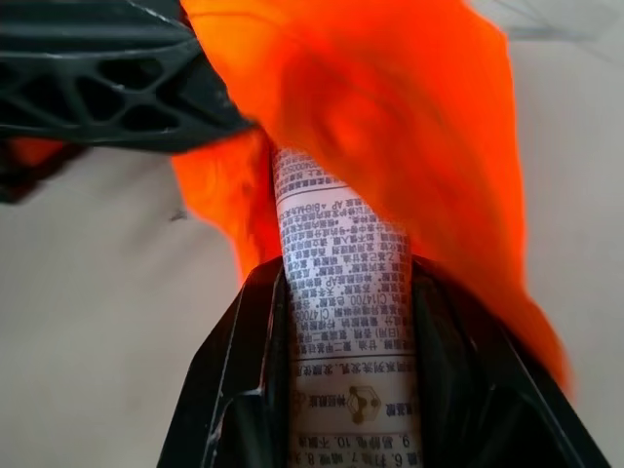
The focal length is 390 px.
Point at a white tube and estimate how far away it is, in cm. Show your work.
Location: (341, 293)
Endpoints: (290, 312), (410, 306)
Size in pixels = sqrt((410 - 290)^2 + (312 - 306)^2) = 120 px
True size: about 2.4 cm
Depth = focal length * true size / size in pixels = 390 * 2.4 / 120 = 7.8 cm
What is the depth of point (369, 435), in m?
0.065
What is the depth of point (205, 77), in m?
0.071
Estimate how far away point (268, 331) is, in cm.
6.5
